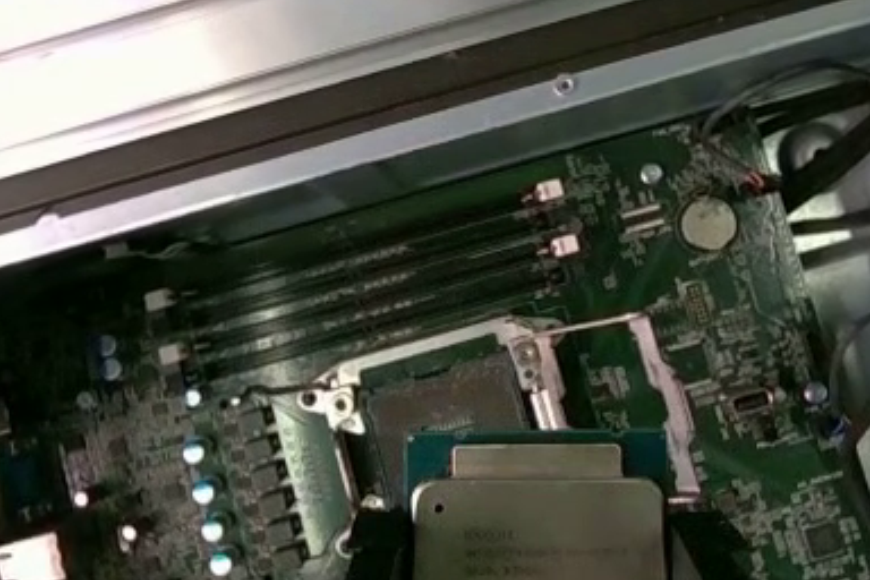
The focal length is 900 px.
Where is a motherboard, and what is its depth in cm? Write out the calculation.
Location: (245, 388)
Edges: (88, 519), (815, 364)
Apparent size = √((815 - 88)² + (519 - 364)²) = 743 px
Physical size ≈ 27.6 cm
Depth = focal length · physical size / apparent size = 900 · 27.6 / 743 = 33.4 cm
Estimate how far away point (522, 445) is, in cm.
15.8
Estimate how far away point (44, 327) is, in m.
0.338
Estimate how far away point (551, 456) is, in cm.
15.8
